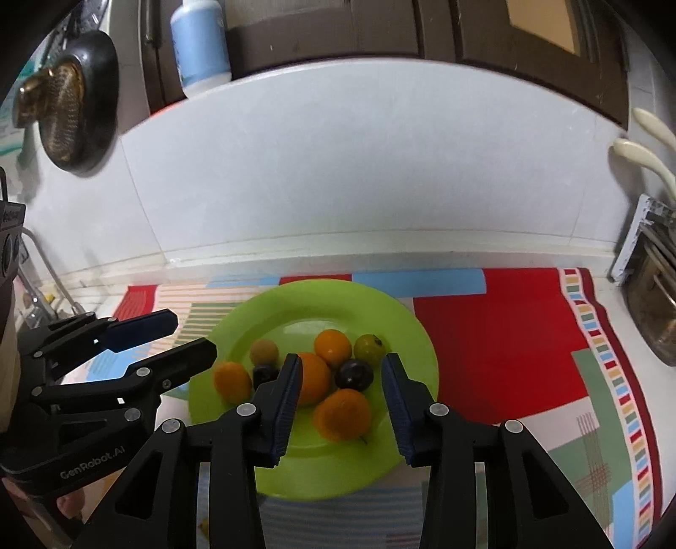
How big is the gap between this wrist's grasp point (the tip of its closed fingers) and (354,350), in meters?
0.08

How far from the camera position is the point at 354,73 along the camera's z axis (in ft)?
0.56

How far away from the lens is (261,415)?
0.08 meters

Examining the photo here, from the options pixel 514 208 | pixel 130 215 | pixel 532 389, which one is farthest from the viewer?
pixel 130 215

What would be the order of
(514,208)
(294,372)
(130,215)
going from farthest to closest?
(130,215)
(514,208)
(294,372)

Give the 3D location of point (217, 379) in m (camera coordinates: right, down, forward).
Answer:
(-0.102, 0.073, 0.187)

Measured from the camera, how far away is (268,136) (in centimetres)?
21.5

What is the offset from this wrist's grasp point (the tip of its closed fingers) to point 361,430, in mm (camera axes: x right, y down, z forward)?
(12, 56, 25)

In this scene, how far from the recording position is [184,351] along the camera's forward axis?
0.11 metres

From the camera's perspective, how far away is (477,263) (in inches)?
11.02

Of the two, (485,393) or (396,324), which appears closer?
(485,393)

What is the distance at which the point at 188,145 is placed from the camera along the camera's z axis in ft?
0.71

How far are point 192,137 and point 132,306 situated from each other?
271 millimetres

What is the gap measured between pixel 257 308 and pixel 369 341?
0.430ft

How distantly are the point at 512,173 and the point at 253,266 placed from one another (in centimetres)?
32.2

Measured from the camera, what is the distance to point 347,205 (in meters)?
0.27

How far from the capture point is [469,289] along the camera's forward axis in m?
0.27

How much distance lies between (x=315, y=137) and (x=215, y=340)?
22.3 centimetres

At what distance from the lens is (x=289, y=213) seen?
274mm

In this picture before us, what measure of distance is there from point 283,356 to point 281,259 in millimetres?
117

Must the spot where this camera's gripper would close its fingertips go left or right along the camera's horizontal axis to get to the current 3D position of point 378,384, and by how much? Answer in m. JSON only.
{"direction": "right", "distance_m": 0.029}

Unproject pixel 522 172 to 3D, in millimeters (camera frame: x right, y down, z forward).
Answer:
(199, -130, 214)

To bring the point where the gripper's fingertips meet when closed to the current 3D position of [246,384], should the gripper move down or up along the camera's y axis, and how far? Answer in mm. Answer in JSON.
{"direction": "down", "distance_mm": 42}

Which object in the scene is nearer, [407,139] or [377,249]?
[407,139]

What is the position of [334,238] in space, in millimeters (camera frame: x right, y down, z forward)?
(-8, -58, 290)

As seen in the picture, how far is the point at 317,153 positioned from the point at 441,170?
12.5cm
